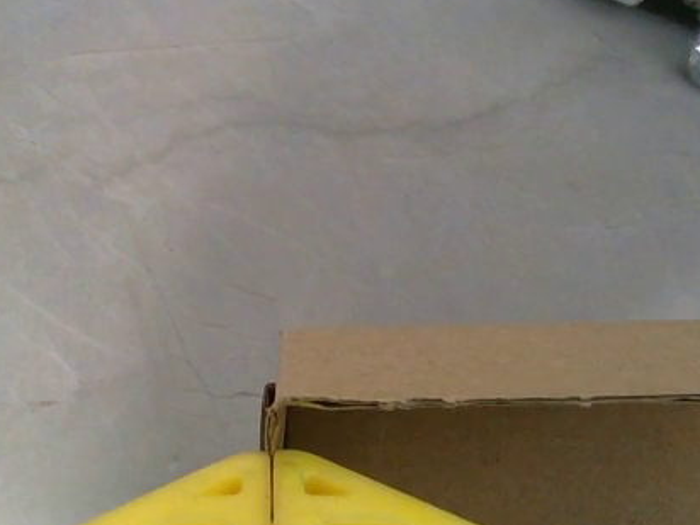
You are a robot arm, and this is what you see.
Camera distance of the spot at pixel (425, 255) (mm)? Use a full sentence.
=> The camera sees the spot at pixel (425, 255) at a depth of 296 millimeters.
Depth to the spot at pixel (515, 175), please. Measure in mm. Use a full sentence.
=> The spot at pixel (515, 175) lies at roughly 326 millimeters from the camera.
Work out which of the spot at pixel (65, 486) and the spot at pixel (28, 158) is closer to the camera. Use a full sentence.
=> Between the spot at pixel (28, 158) and the spot at pixel (65, 486), the nearer to the camera turns out to be the spot at pixel (65, 486).
